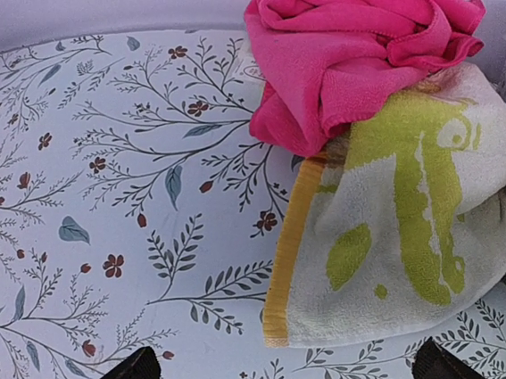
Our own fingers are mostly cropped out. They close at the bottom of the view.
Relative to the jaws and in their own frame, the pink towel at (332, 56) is 1.1 inches right, 3.9 inches up and 4.6 inches forward.
